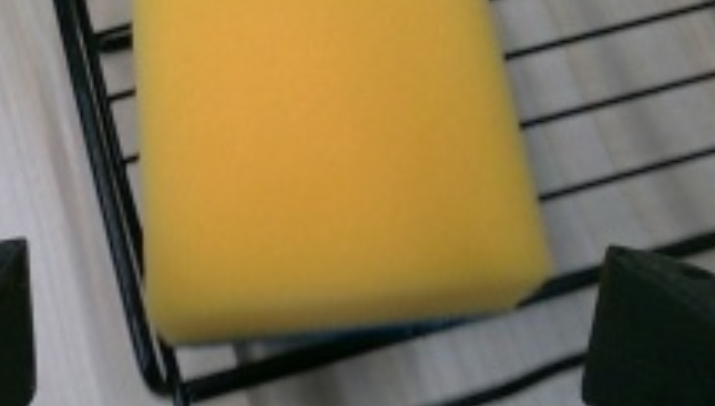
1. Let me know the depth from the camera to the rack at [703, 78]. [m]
about 0.22 m
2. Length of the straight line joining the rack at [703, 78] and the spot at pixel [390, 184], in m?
about 0.13 m
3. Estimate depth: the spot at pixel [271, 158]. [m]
about 0.13 m
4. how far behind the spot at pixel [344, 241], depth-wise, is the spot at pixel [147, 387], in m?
about 0.05 m
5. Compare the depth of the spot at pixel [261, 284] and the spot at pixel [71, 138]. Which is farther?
the spot at pixel [71, 138]
